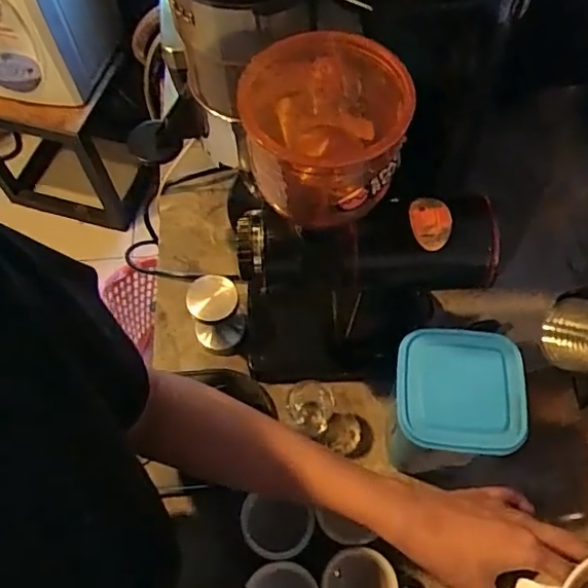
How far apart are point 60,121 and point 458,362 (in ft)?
3.890

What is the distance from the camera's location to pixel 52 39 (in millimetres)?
1208

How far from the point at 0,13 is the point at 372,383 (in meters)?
1.038

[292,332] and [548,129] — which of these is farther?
[548,129]

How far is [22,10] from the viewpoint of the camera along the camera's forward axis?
1.151 m

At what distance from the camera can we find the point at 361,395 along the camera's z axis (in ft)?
2.017

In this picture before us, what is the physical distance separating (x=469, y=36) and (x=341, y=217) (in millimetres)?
232

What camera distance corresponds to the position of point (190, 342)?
2.094ft

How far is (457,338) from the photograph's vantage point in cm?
48.1

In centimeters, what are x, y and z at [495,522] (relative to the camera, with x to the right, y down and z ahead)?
(14.8, 16.8, 43.1)

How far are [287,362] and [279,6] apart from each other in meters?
0.347

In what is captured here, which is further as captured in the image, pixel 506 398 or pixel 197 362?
pixel 197 362

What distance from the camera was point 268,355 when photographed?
615 mm

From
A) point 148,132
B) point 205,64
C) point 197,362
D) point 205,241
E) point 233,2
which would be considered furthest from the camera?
point 205,241

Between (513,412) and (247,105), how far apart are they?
11.76 inches

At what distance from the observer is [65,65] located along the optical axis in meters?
1.256

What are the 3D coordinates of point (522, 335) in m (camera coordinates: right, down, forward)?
(0.250, 0.045, 0.640)

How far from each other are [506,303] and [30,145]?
4.798 feet

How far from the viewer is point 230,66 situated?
1.463 feet

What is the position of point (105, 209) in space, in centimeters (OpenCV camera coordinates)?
(-52.6, -23.7, 163.6)

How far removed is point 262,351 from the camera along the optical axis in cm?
61.4

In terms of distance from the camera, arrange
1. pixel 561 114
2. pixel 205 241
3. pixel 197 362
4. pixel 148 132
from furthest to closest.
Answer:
pixel 561 114
pixel 205 241
pixel 197 362
pixel 148 132

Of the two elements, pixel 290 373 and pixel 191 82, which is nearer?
pixel 191 82
